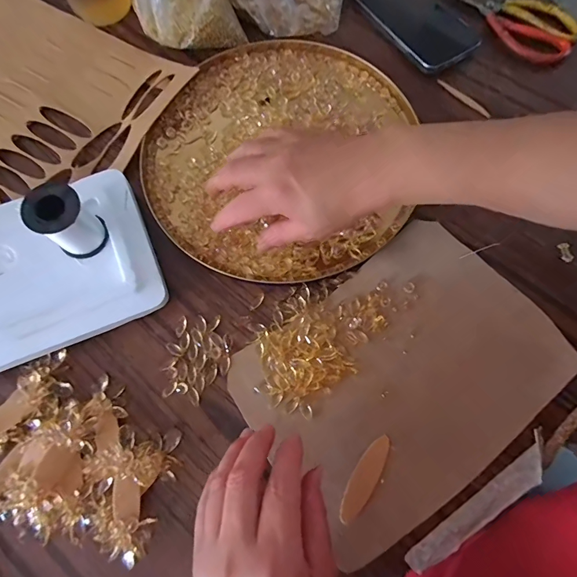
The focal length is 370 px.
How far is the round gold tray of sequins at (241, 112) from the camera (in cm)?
37.7
